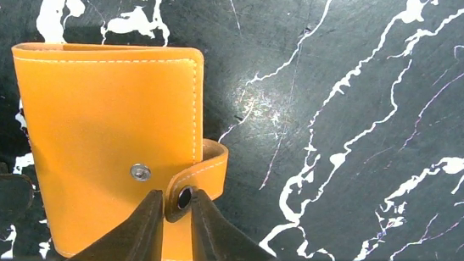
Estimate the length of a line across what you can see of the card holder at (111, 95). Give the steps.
Real span ≈ 8.5 cm
Opposite edges: (32, 151), (227, 158)
Span in the image = √((227 − 32)² + (158 − 151)²) = 195 px
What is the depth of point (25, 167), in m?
0.183
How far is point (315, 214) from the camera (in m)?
0.192
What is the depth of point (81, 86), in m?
0.139
